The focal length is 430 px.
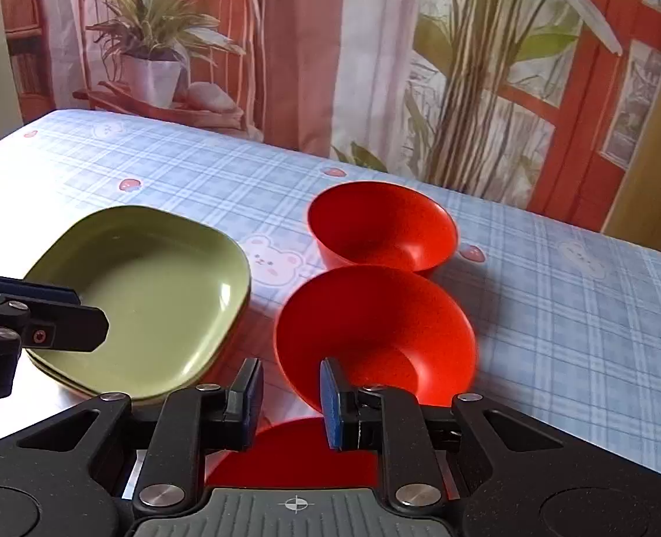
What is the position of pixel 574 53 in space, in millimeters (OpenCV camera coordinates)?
(278, -235, 386)

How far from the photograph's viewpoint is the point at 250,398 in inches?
4.06

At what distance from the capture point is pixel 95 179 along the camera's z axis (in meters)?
0.434

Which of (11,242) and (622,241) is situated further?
(622,241)

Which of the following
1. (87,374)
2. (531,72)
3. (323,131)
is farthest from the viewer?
(323,131)

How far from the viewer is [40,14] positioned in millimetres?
641

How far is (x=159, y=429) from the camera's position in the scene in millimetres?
73

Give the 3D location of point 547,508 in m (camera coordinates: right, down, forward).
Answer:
(0.033, 0.035, 0.051)

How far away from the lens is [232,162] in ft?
1.577

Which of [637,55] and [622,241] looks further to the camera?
[622,241]

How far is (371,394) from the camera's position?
0.098m

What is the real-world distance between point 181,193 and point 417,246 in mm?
240

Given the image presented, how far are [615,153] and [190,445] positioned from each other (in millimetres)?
534

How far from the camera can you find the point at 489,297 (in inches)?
13.81

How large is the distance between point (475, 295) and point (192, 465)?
1.055ft

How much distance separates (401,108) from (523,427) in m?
0.510

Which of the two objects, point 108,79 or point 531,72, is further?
point 108,79

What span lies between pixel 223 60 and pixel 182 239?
395 mm

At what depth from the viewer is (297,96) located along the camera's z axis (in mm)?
582

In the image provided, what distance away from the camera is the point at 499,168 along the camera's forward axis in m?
0.511

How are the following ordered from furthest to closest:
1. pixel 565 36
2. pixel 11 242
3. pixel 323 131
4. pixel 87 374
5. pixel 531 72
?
pixel 323 131, pixel 531 72, pixel 565 36, pixel 11 242, pixel 87 374

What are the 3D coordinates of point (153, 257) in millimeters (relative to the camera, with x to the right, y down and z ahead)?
(-134, -8, 311)

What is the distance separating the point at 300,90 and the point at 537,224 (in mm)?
360
